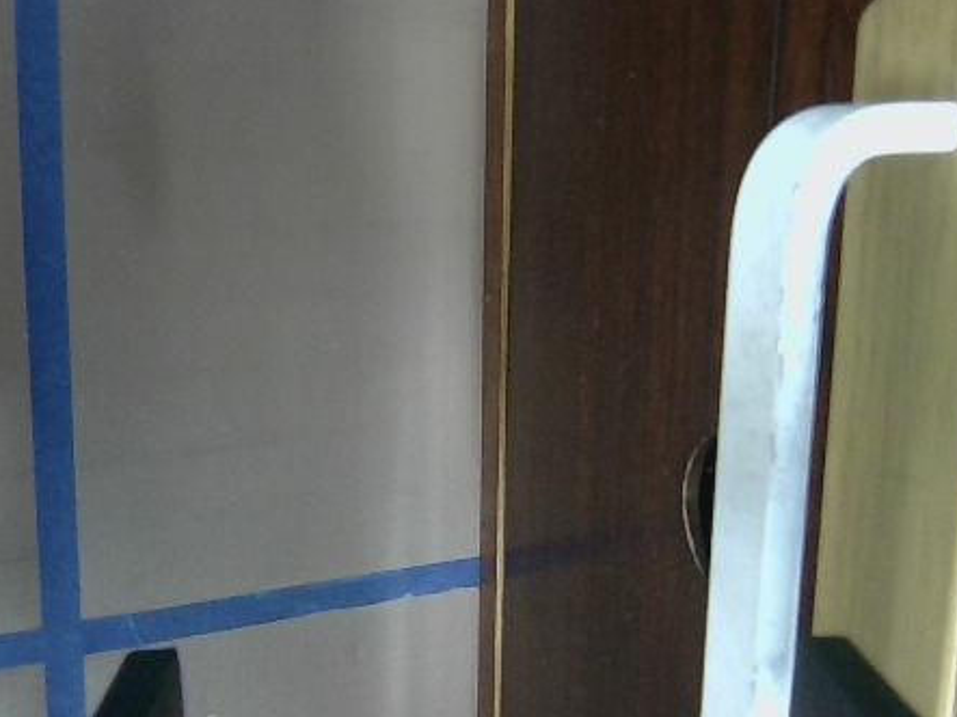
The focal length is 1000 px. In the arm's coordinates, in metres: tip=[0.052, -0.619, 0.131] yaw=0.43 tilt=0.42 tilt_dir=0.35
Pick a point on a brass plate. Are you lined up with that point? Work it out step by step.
Brass plate: at (927, 389)
Spot straight below the gripper: (256, 448)
Error right in the image ≈ 0.066 m
Error up in the image ≈ 0.043 m
Image right, in the arm's axes = (cos(yaw), sin(yaw)) = (cos(0.43), sin(0.43)) = (0.909, 0.417)
Image up, in the arm's axes = (-sin(yaw), cos(yaw)) = (-0.417, 0.909)
Move = error right * image right + error up * image up = 0.066 * (0.909, 0.417) + 0.043 * (-0.417, 0.909) = (0.042, 0.067) m
Target = tip + move = (0.052, -0.619) + (0.042, 0.067) = (0.094, -0.552) m
Distance to move = sqrt(0.042^2 + 0.067^2) = 0.079 m
Lined up (within 0.02 m)? 0.079 >= 0.02, so no
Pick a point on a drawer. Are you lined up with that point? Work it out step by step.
Drawer: at (636, 325)
Spot straight below the gripper: (256, 448)
Error right in the image ≈ 0.073 m
Error up in the image ≈ 0.040 m
Image right, in the arm's axes = (cos(yaw), sin(yaw)) = (cos(0.43), sin(0.43)) = (0.909, 0.417)
Image up, in the arm's axes = (-sin(yaw), cos(yaw)) = (-0.417, 0.909)
Move = error right * image right + error up * image up = 0.073 * (0.909, 0.417) + 0.040 * (-0.417, 0.909) = (0.050, 0.067) m
Target = tip + move = (0.052, -0.619) + (0.050, 0.067) = (0.102, -0.552) m
Distance to move = sqrt(0.050^2 + 0.067^2) = 0.084 m
Lined up (within 0.02 m)? 0.084 >= 0.02, so no
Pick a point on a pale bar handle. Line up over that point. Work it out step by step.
Pale bar handle: at (776, 435)
Spot straight below the gripper: (256, 448)
Error right in the image ≈ 0.038 m
Error up in the image ≈ 0.039 m
Image right, in the arm's axes = (cos(yaw), sin(yaw)) = (cos(0.43), sin(0.43)) = (0.909, 0.417)
Image up, in the arm's axes = (-sin(yaw), cos(yaw)) = (-0.417, 0.909)
Move = error right * image right + error up * image up = 0.038 * (0.909, 0.417) + 0.039 * (-0.417, 0.909) = (0.018, 0.051) m
Target = tip + move = (0.052, -0.619) + (0.018, 0.051) = (0.070, -0.568) m
Distance to move = sqrt(0.018^2 + 0.051^2) = 0.054 m
Lined up to begin with (within 0.02 m)? 0.054 >= 0.02, so no
